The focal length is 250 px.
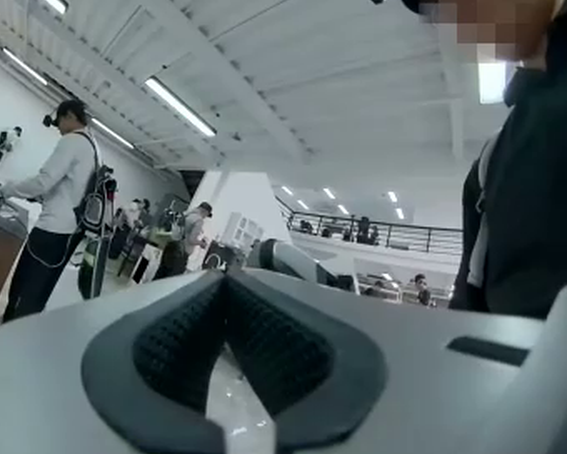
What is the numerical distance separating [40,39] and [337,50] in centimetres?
482.4

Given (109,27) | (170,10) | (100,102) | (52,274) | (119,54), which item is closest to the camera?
(52,274)

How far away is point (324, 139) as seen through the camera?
3275 millimetres

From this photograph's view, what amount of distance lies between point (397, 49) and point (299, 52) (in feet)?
2.837

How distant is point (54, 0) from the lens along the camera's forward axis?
3.832 feet

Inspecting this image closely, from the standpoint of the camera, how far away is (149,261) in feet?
12.959

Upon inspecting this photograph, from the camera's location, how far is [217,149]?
15.141ft

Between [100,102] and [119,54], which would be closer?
[119,54]

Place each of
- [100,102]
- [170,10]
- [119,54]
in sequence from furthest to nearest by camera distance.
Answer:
1. [100,102]
2. [119,54]
3. [170,10]

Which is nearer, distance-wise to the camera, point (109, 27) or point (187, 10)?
point (187, 10)

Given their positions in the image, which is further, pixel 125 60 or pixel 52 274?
pixel 125 60

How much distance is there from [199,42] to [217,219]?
3435mm

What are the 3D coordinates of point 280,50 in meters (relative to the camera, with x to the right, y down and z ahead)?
(0.043, -1.605, 1.963)

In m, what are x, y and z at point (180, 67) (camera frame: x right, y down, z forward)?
(-1.226, -1.935, 2.477)

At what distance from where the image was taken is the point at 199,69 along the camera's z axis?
244.9 cm

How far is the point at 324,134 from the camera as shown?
124.30 inches

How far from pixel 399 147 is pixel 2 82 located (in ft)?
23.603

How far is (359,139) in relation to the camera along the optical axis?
3.060 meters

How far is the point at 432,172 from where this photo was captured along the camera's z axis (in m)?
2.796

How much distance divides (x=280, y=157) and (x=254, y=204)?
7.806 feet

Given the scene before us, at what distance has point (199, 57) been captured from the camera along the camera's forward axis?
78.16 inches

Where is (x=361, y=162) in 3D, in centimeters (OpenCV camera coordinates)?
(110.2, -84.8, 345.9)

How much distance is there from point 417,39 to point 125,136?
5180 millimetres
